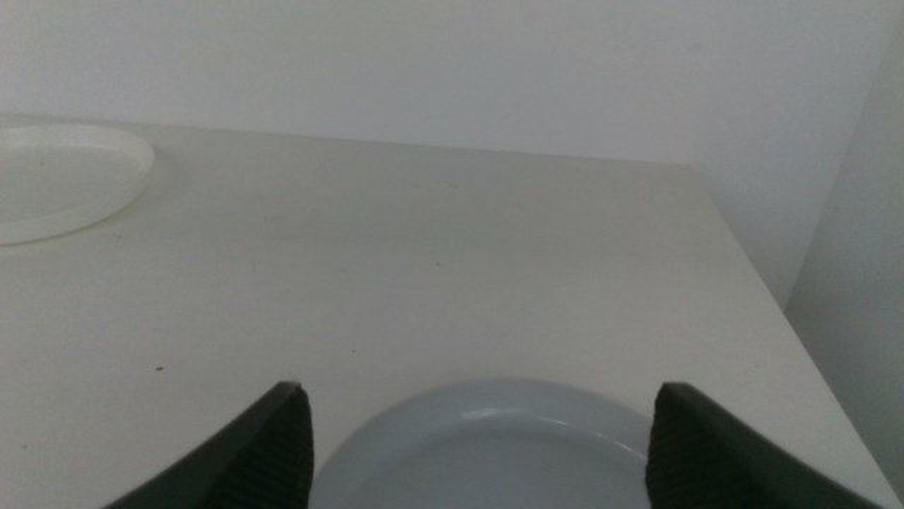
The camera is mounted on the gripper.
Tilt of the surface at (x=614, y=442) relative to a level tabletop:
42 degrees
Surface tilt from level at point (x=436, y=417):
43 degrees
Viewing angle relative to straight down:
60 degrees
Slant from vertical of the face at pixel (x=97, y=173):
89 degrees
